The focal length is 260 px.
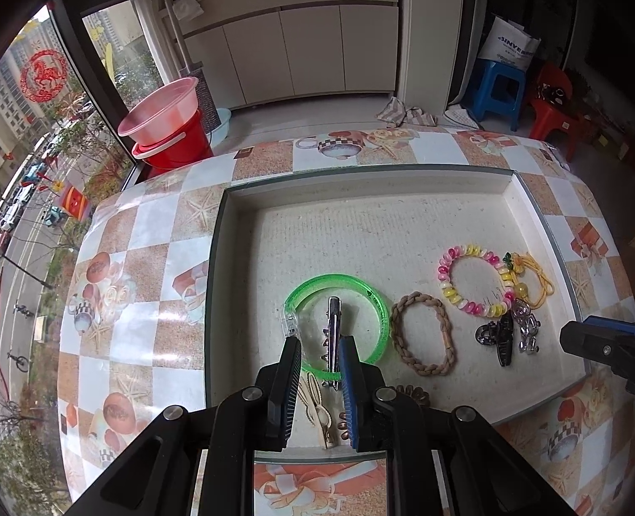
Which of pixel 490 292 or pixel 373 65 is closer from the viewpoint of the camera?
pixel 490 292

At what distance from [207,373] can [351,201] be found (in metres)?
0.18

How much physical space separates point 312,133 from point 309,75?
382 mm

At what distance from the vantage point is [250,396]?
7.3 centimetres

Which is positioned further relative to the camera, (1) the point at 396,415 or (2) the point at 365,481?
(2) the point at 365,481

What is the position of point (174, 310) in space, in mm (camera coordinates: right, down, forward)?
(-129, 45, 205)

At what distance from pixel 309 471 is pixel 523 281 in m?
0.23

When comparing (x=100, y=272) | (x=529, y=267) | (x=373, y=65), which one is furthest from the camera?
(x=373, y=65)

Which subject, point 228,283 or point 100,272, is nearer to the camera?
point 228,283

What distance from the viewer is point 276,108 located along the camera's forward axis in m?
1.37

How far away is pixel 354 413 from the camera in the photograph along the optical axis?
6.9cm

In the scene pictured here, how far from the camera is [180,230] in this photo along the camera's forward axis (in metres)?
0.24

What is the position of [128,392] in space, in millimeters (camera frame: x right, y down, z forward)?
(-177, 120, 170)

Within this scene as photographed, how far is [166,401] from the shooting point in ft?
0.55

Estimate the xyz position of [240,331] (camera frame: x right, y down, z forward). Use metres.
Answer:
(-0.058, 0.055, 0.186)

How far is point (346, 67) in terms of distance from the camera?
113.0 centimetres

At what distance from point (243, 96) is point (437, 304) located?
155.8 centimetres

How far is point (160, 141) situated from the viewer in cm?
81.7

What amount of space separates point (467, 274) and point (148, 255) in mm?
307

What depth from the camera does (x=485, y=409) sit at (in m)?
0.14

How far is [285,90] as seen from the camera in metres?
1.26

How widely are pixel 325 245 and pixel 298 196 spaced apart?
5.5cm

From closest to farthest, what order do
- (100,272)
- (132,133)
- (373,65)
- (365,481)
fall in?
(365,481) < (100,272) < (132,133) < (373,65)
